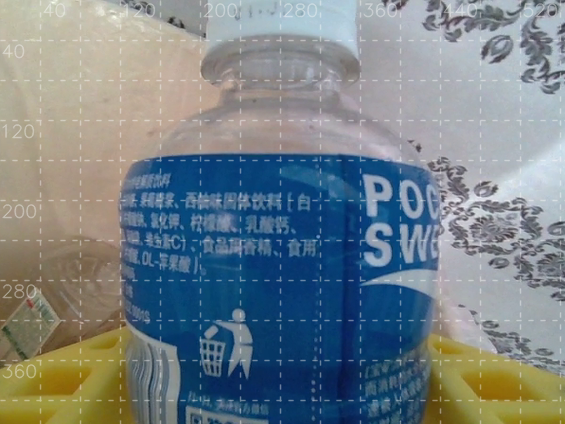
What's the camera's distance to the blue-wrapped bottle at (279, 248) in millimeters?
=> 53
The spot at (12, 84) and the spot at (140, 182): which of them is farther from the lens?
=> spot at (12, 84)
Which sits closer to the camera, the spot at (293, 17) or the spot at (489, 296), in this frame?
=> spot at (293, 17)
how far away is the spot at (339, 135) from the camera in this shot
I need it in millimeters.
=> 62
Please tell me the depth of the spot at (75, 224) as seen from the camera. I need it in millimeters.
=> 232
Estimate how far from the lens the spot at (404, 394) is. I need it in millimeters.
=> 63
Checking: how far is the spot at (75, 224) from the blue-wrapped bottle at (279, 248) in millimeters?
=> 222
